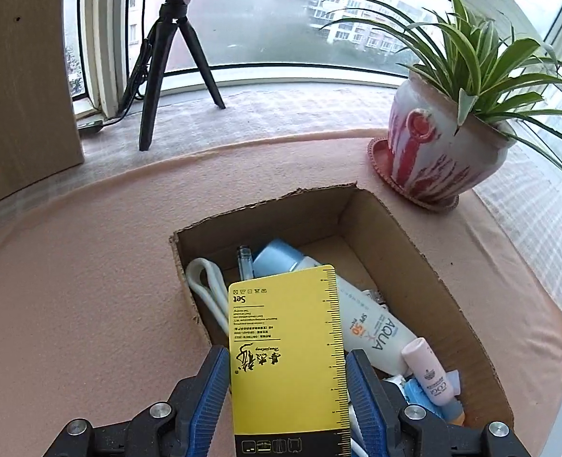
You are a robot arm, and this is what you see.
From the camera's point of view, how much farther is the spot at (x=120, y=370) than the spot at (x=277, y=334)? Use a full sentence.
Answer: The depth gap between the spot at (x=277, y=334) and the farther spot at (x=120, y=370) is 0.054 meters.
Which is at a greater distance from the camera, the spot at (x=274, y=241) or the spot at (x=241, y=352)? Use a full sentence.
Answer: Of the spot at (x=274, y=241) and the spot at (x=241, y=352), the one sitting further away is the spot at (x=274, y=241).
Distance between the spot at (x=275, y=443) and the spot at (x=120, y=370) please
Use a full sentence.
Answer: The spot at (x=275, y=443) and the spot at (x=120, y=370) sit about 0.140 meters from each other.
